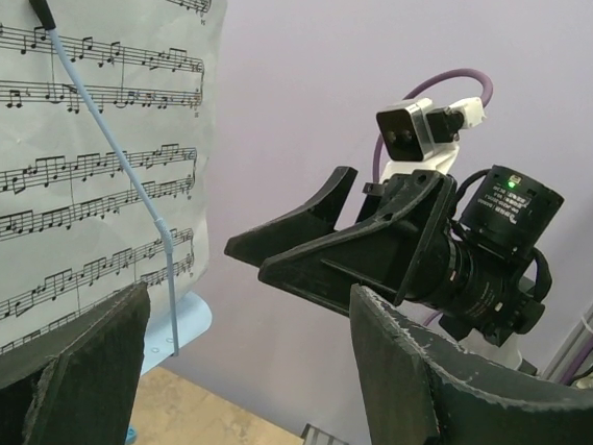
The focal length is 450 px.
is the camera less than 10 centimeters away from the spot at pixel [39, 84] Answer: Nope.
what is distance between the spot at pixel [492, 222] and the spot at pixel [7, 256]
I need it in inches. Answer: Approx. 11.8 inches.
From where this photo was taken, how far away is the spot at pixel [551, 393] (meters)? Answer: Approx. 0.063 meters.
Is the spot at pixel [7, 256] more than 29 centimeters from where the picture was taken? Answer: Nope.
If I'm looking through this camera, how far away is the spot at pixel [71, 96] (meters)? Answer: Approx. 0.187 meters.
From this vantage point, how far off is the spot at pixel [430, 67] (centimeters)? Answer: Approx. 61.5 centimeters.
